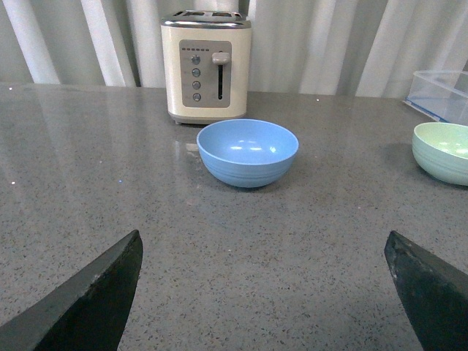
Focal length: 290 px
The gripper is, relative to the green bowl seen at (442, 151) in this image, on the left.
The photo shows the green bowl seen at (442, 151), relative to the blue bowl seen at (248, 153), on the right.
